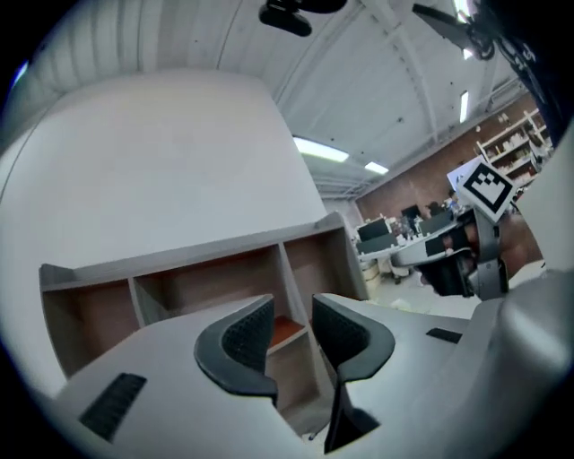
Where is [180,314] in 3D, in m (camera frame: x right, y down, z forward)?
(-0.274, 0.214, 0.248)

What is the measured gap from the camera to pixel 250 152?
1.924ft

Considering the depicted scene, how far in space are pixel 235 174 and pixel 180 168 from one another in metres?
0.211

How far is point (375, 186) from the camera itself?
438.7cm

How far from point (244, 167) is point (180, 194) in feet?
0.908

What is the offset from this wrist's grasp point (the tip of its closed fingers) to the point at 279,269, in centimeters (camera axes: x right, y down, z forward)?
(-3.5, 4.4, 20.0)

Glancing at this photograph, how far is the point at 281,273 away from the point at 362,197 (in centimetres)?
549.0

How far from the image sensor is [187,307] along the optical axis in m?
0.264

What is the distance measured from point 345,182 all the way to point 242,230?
14.227 ft

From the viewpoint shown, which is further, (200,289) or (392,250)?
(392,250)

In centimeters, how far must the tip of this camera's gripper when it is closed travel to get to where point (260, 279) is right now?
31.1

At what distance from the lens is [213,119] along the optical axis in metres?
0.570

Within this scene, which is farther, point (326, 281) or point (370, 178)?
point (370, 178)

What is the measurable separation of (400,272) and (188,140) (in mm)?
3450

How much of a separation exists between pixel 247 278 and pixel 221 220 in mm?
199

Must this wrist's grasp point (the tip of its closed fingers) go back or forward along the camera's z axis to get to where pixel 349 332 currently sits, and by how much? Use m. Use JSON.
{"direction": "back", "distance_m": 0.043}

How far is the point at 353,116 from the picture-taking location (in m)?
1.793

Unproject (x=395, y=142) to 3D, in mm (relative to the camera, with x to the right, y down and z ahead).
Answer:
(2911, -2373, 2841)

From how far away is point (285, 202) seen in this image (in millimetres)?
562

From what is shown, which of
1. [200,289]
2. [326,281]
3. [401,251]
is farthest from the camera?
[326,281]

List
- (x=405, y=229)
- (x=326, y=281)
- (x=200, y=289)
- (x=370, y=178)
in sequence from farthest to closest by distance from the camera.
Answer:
(x=370, y=178)
(x=405, y=229)
(x=326, y=281)
(x=200, y=289)

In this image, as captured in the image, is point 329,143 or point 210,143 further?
point 329,143

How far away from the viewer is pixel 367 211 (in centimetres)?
478.5

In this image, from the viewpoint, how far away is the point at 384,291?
2.062m

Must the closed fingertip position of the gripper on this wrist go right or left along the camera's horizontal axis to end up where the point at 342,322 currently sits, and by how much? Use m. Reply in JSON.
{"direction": "right", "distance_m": 0.024}

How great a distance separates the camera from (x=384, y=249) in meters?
2.119

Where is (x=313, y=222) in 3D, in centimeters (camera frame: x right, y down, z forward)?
(9.7, -2.3, 58.4)
